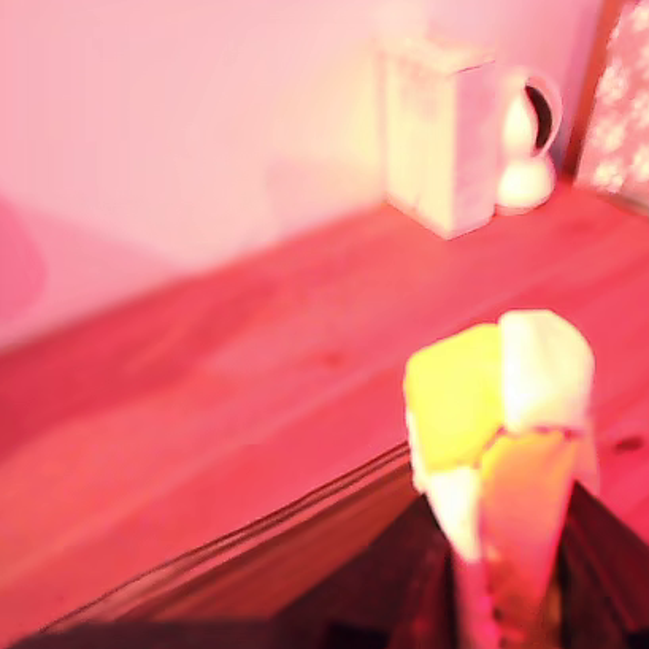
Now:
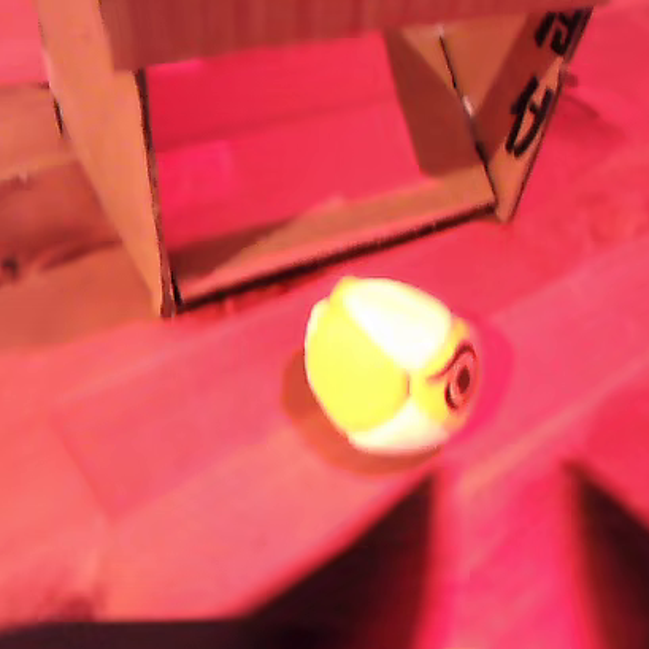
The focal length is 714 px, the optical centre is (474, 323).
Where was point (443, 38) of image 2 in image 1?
out of view
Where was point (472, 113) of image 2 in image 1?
out of view
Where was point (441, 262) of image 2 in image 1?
out of view
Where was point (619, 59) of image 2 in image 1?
out of view
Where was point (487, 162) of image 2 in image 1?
out of view
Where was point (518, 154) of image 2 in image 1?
out of view
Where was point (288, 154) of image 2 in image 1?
out of view
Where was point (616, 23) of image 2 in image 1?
out of view
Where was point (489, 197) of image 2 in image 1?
out of view
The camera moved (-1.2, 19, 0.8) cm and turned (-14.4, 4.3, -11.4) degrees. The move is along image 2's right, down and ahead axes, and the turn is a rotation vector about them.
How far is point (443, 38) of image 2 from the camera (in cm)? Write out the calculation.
Match in image 1: out of view, so can't triangulate
Depth by eye ≈ 29.9 cm
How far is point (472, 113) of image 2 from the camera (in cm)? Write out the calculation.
Match in image 1: out of view, so can't triangulate
Depth by eye ≈ 30.2 cm
